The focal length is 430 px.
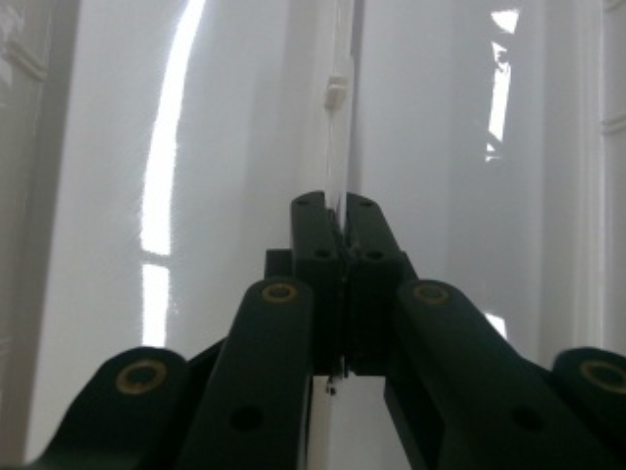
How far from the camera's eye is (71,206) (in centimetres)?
17.1

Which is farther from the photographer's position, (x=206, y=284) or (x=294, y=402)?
(x=206, y=284)

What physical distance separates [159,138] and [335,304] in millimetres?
128

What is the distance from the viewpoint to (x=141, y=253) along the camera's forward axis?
0.565 ft

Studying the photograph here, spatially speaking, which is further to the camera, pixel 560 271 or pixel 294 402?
pixel 560 271

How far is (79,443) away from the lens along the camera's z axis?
0.048 m

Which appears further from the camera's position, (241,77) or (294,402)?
(241,77)

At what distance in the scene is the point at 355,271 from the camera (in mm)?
85

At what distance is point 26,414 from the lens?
0.524ft

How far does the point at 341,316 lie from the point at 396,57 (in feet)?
0.475

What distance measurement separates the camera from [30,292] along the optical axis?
6.47 inches

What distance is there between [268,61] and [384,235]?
12.4cm

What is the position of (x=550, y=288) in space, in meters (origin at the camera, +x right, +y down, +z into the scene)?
(0.102, 0.023, 0.183)

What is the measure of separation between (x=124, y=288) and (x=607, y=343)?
19.6 centimetres

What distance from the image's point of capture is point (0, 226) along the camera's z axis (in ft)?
0.498

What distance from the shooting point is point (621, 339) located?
16.8 cm

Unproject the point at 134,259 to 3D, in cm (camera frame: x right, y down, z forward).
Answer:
(-7.3, 1.0, 17.2)
